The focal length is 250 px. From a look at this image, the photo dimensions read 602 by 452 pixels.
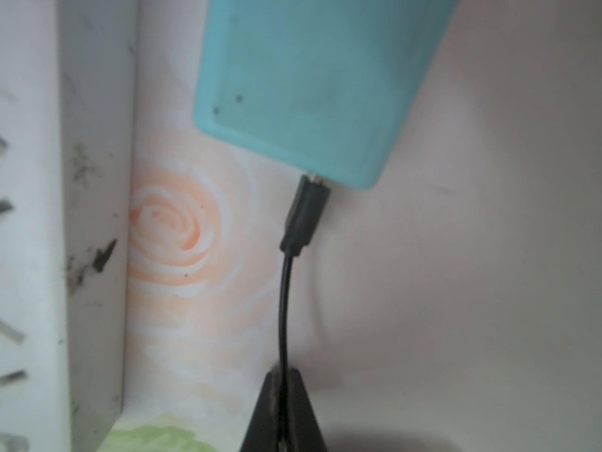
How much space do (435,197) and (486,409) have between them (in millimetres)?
93

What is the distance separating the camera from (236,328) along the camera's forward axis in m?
0.09

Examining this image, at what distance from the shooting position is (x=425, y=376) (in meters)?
0.10

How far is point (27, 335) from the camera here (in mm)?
56

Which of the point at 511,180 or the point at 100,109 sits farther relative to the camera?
the point at 511,180

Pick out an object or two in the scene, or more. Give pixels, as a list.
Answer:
- thin black cable (285,298)
- teal charger plug (318,86)

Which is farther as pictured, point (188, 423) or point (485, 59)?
point (188, 423)

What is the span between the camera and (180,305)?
0.288ft

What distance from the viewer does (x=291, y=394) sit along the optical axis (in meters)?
0.08

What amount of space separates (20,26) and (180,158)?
1.46 inches

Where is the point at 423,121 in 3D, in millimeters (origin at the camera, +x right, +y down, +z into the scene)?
(35, -28, 77)

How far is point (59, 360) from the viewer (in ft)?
0.20

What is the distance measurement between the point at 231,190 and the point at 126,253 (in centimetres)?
4.1

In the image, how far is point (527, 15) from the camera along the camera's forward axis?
0.238 ft

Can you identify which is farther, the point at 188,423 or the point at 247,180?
the point at 188,423

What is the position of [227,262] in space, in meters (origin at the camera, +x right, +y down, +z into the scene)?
(-0.025, 0.012, 0.084)

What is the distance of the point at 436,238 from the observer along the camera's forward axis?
87mm
